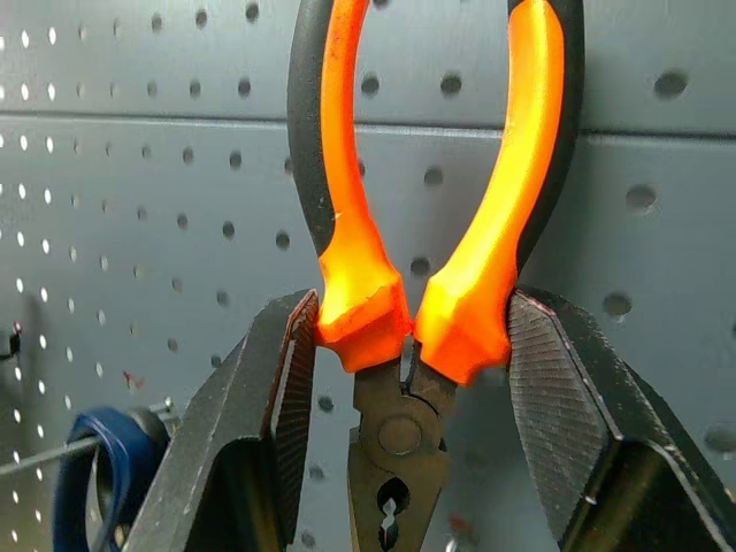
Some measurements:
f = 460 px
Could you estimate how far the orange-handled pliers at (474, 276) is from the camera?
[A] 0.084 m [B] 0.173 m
A
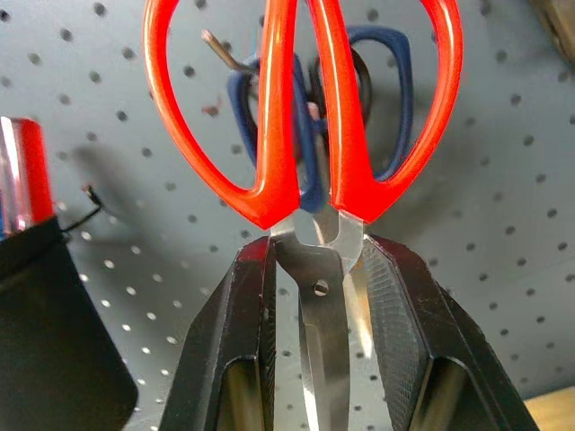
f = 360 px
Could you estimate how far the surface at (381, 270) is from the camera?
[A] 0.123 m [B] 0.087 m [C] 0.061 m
B
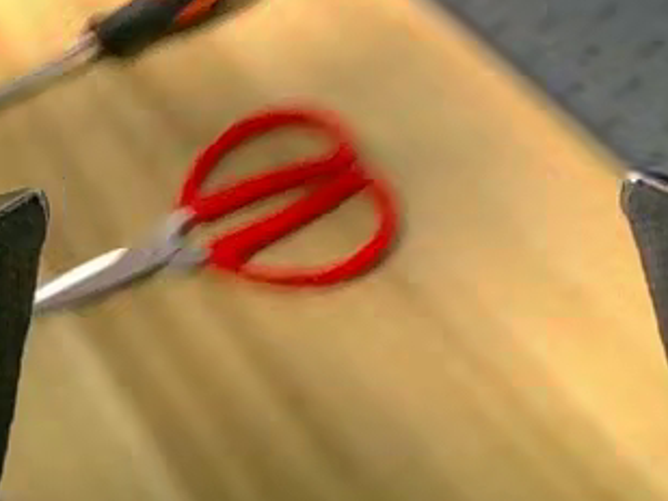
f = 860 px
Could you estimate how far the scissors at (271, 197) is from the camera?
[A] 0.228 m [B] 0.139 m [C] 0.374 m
C
